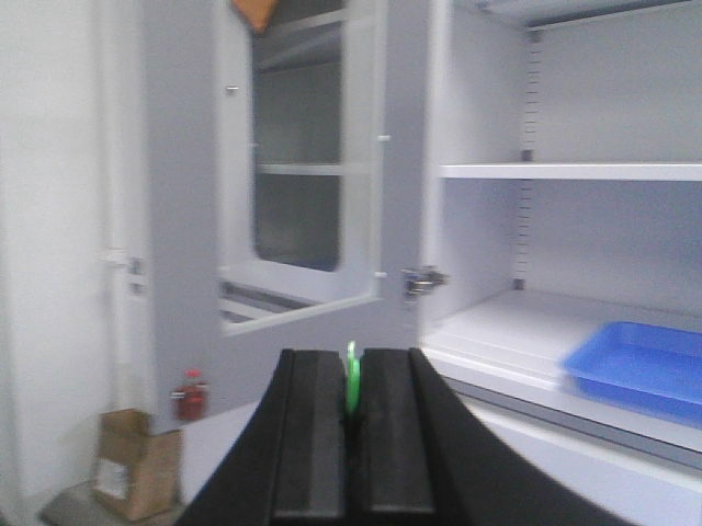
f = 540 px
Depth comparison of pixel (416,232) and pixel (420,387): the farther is pixel (416,232).
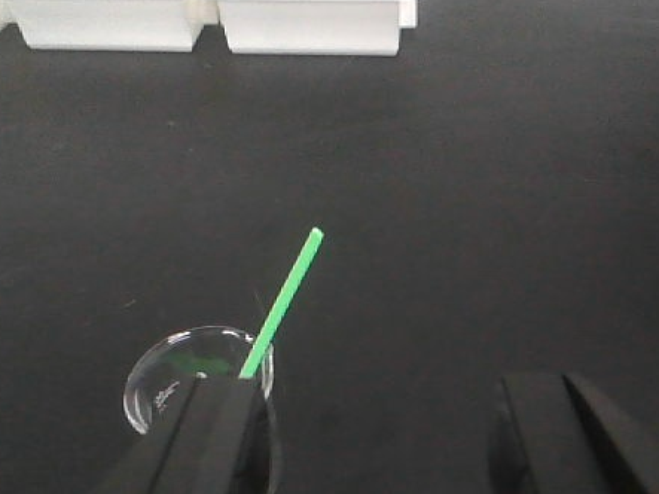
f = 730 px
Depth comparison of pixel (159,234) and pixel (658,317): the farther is pixel (159,234).
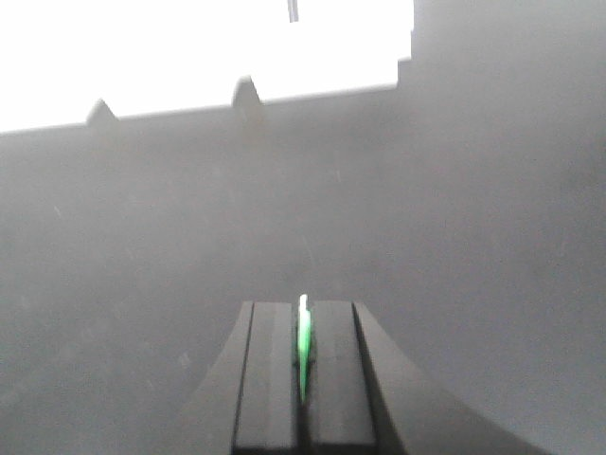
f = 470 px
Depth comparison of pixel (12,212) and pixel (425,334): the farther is pixel (12,212).
